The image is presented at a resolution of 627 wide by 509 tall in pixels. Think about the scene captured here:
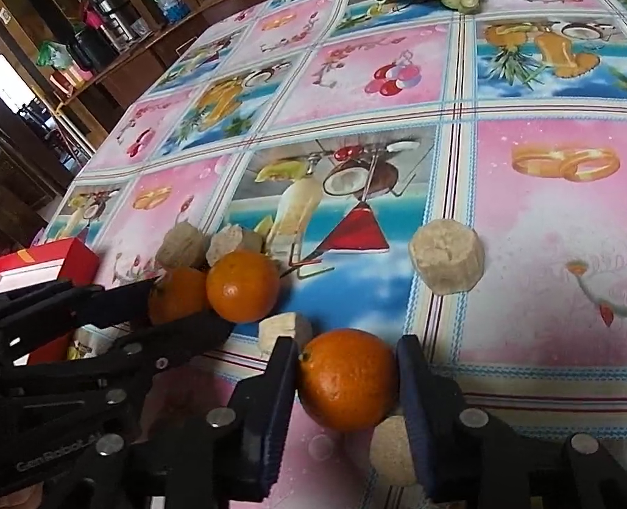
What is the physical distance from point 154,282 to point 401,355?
0.120m

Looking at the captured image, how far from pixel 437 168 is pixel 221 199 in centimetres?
13.4

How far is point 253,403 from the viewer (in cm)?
8.5

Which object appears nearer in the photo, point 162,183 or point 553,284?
point 553,284

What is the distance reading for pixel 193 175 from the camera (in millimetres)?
267

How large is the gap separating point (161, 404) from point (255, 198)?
125 mm

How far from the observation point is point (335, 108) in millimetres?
235

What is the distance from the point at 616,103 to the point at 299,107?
20.9 cm

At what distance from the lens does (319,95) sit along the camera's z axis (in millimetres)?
256

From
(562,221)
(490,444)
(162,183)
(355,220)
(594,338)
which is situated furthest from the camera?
(162,183)

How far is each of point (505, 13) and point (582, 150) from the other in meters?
0.183

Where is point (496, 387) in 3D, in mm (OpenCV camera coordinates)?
(59, 43, 106)

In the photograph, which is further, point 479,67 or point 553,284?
point 479,67

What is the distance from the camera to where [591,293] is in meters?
0.105

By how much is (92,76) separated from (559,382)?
1936 millimetres

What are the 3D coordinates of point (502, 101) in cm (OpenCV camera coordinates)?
(10.2, -8.4, 17.4)

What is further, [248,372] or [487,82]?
[487,82]

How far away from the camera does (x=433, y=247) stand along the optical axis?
127mm

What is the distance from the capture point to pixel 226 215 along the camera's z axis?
0.221 metres

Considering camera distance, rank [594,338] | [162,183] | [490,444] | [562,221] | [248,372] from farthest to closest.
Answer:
[162,183] > [248,372] > [562,221] > [594,338] > [490,444]

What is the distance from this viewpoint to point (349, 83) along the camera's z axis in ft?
0.819

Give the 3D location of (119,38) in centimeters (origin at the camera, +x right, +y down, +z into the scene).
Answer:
(-93.4, -100.7, 137.8)

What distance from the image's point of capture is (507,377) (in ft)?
0.347
